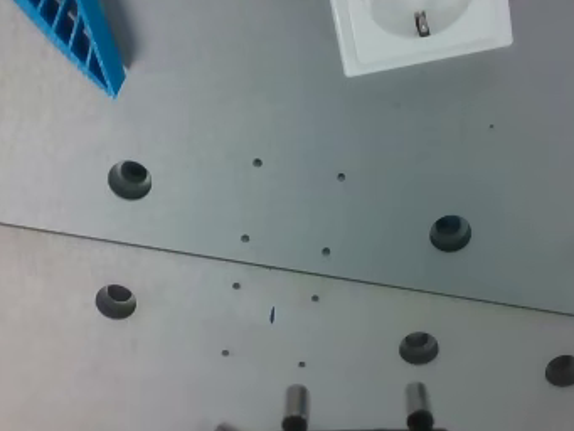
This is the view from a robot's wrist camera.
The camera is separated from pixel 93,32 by 385 mm.
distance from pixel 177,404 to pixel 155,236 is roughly 91 mm
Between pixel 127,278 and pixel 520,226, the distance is 177 mm.
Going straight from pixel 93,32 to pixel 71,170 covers 76 mm.
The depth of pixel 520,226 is 443 mm.
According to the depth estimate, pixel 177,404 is 490 mm from the camera.
